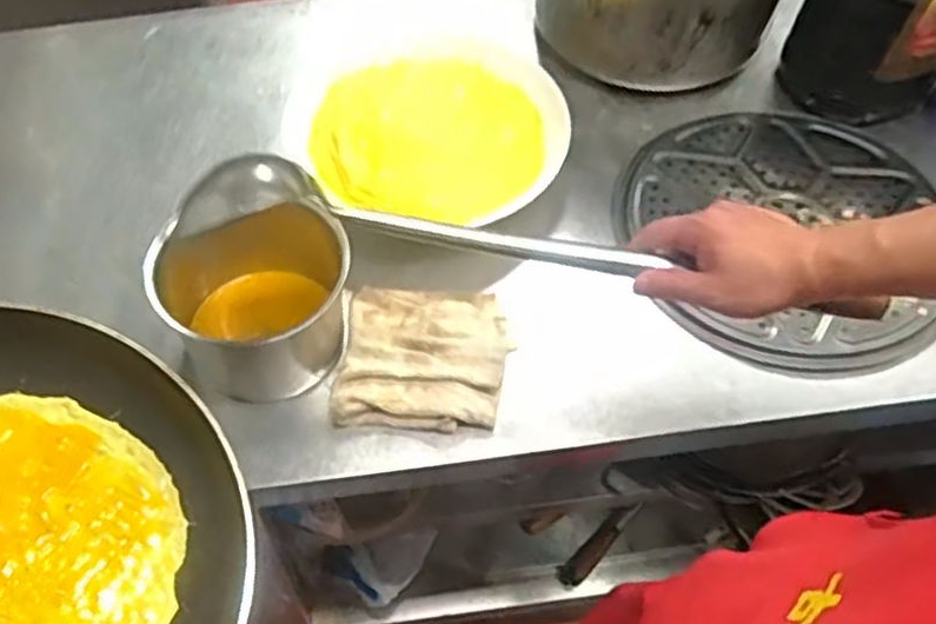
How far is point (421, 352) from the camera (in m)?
0.762
